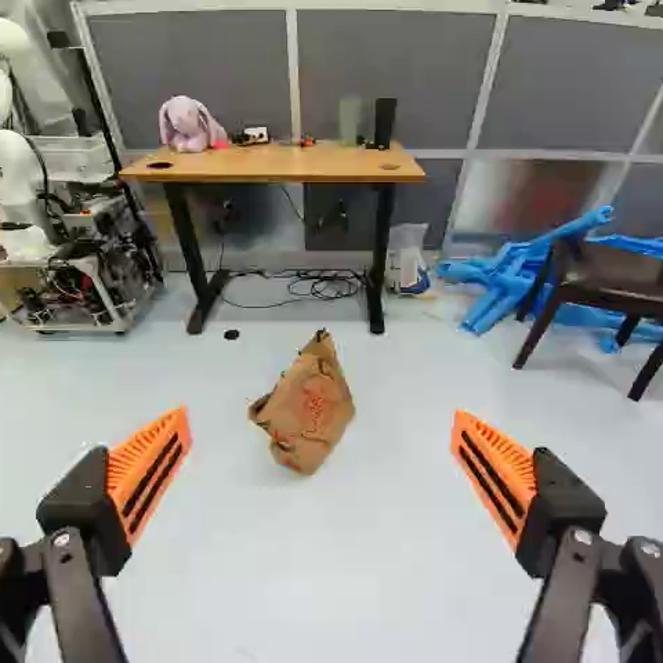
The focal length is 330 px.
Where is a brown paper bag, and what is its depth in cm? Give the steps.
Position in the image: (307, 410)
Endpoints: (271, 452), (341, 372)
Apparent size = sqrt((341 - 271)^2 + (452 - 372)^2) = 106 px
Actual size ≈ 33.8 cm
Depth = focal length * actual size / apparent size = 330 * 33.8 / 106 = 105.2 cm
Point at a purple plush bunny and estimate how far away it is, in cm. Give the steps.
Position in the image: (188, 127)
Endpoints: (159, 123), (218, 123)
Apparent size = 218 - 159 = 59 px
Actual size ≈ 24.1 cm
Depth = focal length * actual size / apparent size = 330 * 24.1 / 59 = 134.8 cm
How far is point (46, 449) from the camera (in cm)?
110.9
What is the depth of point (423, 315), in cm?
170.6
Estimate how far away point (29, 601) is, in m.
0.082
